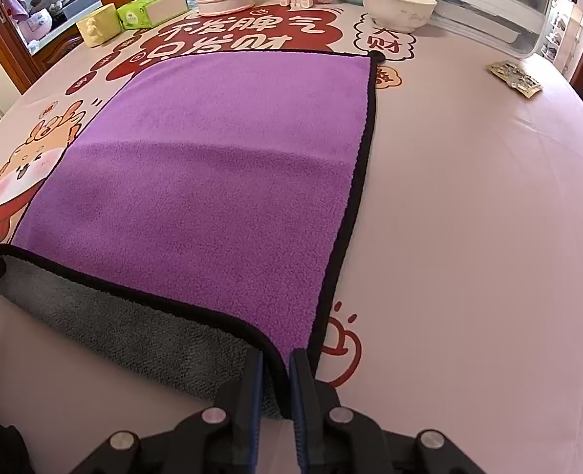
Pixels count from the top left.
Input: How far off is pixel (220,447) from whoever took this picture in meters?
Output: 0.058 m
Input: which of pixel (112,349) and pixel (203,114) does the camera see from farther away
Output: pixel (203,114)
Input: How much further from the lens than pixel (344,350) is pixel (64,223) in meters?
Output: 0.050 m
Input: Depth of pixel (170,232) from the viewer in meters?
Output: 0.178 m
Input: How far is pixel (104,196) from where the picture was taken in meters?
Output: 0.201 m
Input: What's the length of the vector from pixel (64,223) to pixel (203,114) in meters?
Output: 0.150 m
Input: Find the distance between pixel (112,349) and pixel (344,350). Give it in meters.
Output: 0.131 m
